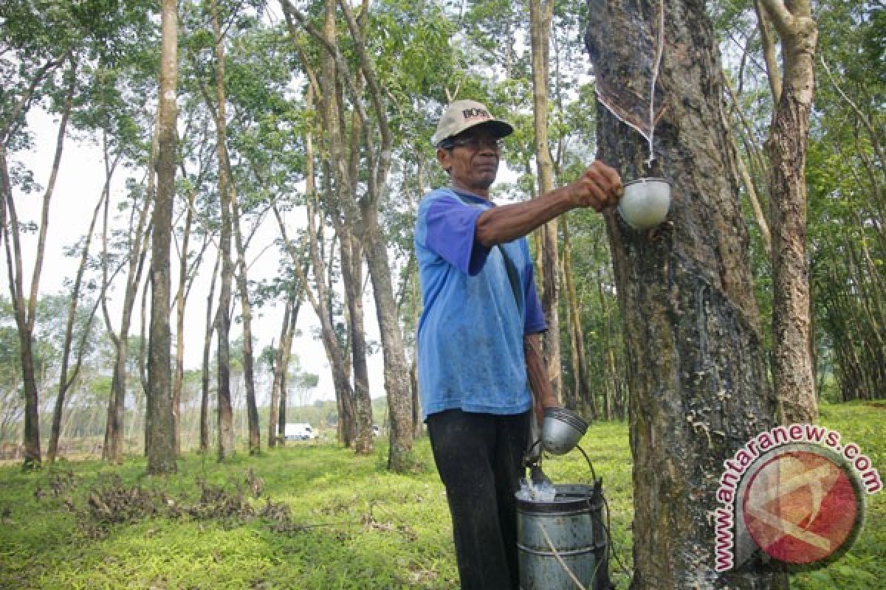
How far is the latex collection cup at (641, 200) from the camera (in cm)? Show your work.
Opposite edges: (618, 203), (670, 203)
Physical span ~ 14.0 cm
Span in the image = 670 - 618 = 52 px
Focal length ~ 580 px
Depth = focal length * physical span / span in the image = 580 * 14.0 / 52 = 156.2 cm
